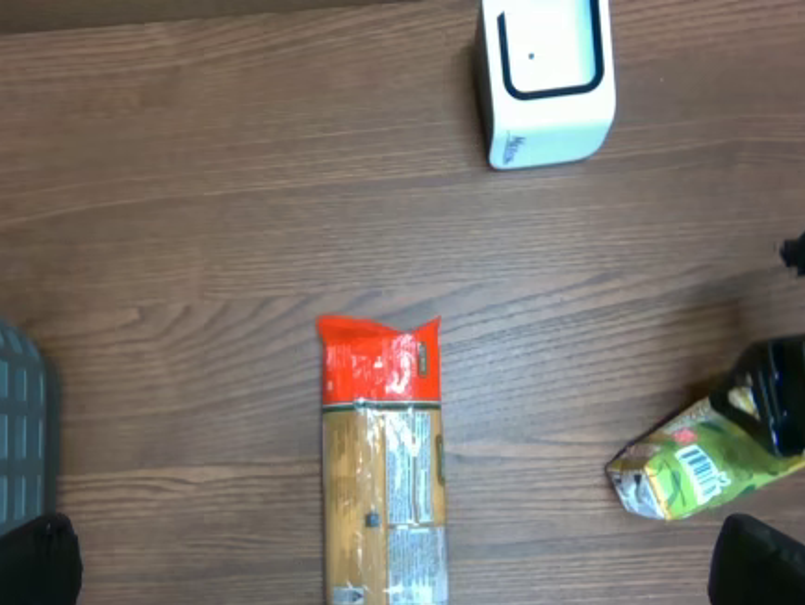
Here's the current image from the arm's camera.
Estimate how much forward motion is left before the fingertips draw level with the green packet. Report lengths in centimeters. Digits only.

23.5

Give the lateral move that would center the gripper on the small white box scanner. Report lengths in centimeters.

right 11.1

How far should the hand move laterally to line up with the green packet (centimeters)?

right 19.7

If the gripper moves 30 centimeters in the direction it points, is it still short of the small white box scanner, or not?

yes

